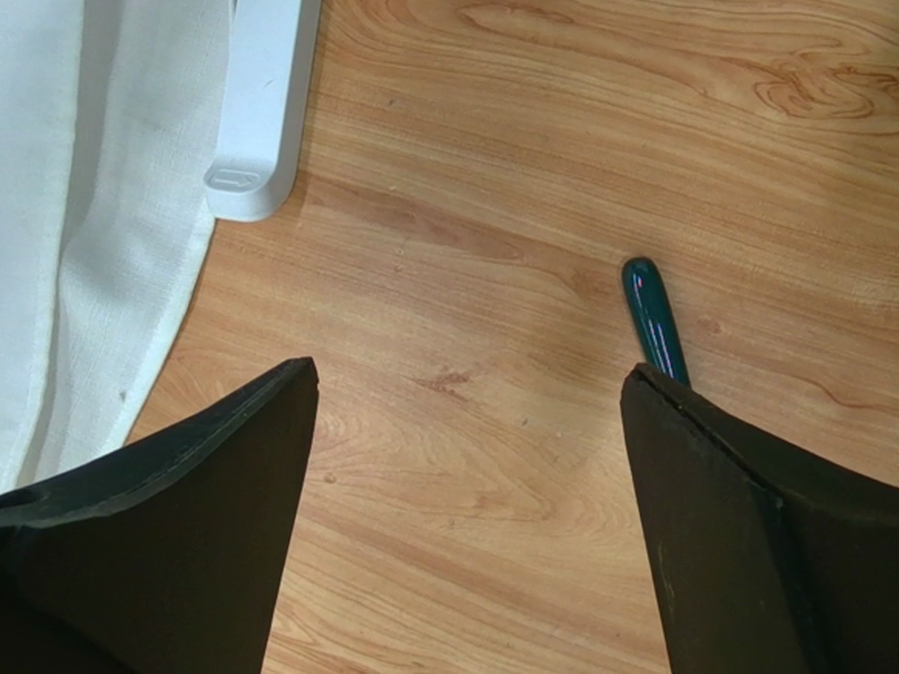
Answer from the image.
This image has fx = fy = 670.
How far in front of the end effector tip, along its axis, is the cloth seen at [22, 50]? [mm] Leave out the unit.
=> 207
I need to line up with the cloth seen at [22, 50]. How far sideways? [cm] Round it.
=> 21 left
